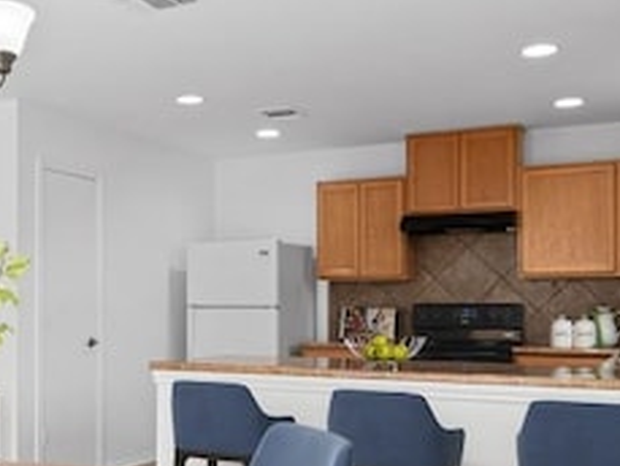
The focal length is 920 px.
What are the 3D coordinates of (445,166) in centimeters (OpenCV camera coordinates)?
(90, -45, 688)

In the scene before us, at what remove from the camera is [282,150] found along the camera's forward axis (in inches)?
301

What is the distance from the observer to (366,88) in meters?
5.57

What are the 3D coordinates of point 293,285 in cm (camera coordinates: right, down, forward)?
(-14, 41, 717)

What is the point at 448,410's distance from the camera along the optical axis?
374cm

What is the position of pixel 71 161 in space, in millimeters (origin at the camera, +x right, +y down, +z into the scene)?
(-1551, -476, 5914)

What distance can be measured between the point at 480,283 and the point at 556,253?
28.3 inches

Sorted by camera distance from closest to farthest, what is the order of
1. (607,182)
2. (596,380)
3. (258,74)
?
(596,380) → (258,74) → (607,182)

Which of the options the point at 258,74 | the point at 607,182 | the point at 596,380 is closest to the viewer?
the point at 596,380

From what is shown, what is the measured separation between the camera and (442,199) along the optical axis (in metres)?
6.85

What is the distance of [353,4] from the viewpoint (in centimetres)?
410

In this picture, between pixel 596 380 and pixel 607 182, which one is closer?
pixel 596 380

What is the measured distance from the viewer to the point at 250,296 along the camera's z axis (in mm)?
6881

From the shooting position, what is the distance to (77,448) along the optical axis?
19.1 ft

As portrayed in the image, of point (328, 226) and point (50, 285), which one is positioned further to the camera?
point (328, 226)

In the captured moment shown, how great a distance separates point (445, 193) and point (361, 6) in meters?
2.89

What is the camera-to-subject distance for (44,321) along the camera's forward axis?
5.53 metres

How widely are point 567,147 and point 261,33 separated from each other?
10.8 feet

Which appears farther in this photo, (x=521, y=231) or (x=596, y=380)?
(x=521, y=231)

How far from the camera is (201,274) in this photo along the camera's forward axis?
278 inches

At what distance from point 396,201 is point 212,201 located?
1696mm

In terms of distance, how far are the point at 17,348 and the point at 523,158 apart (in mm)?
3804

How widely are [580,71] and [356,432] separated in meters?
2.91
